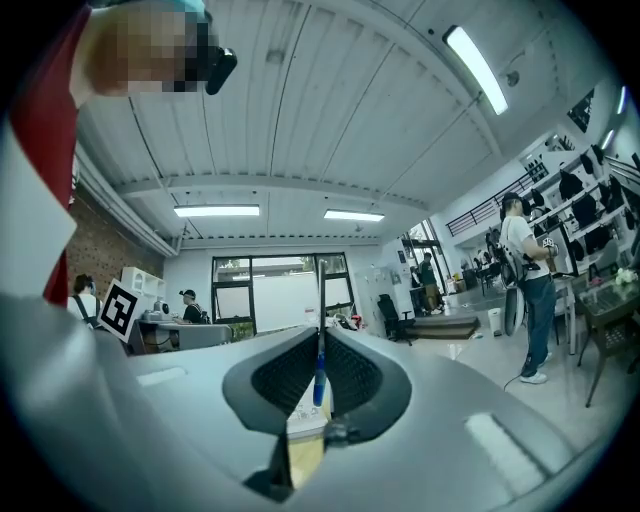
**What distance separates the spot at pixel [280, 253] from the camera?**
The camera is 373.8 cm from the spot at pixel [280, 253].

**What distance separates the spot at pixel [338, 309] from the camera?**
The camera is 372.0 cm from the spot at pixel [338, 309].

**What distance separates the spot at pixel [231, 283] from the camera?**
The camera is 317.4 cm from the spot at pixel [231, 283].

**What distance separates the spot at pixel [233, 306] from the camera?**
The camera is 303.1 cm from the spot at pixel [233, 306].

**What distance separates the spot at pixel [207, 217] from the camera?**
The camera is 226.5 cm from the spot at pixel [207, 217].

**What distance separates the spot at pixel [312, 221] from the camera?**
The camera is 309.4 cm from the spot at pixel [312, 221].

